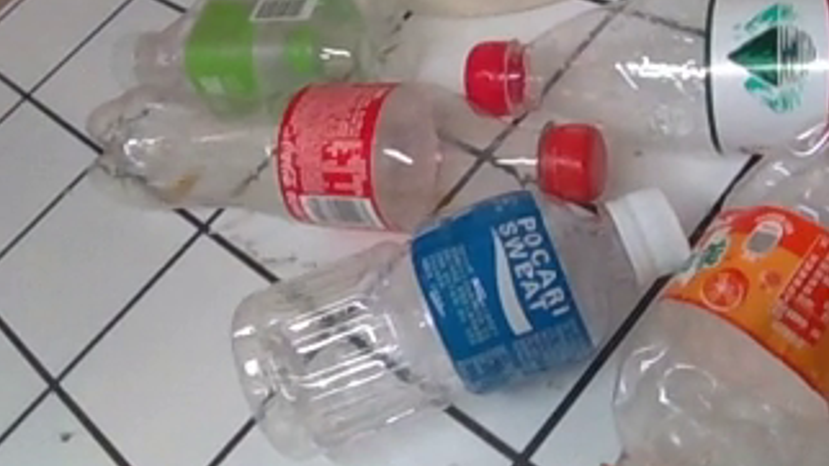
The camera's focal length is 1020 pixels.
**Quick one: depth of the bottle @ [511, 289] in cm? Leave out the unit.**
33.2

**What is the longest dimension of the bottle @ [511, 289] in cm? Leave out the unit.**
15.7

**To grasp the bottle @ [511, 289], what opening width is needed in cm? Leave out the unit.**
5.9

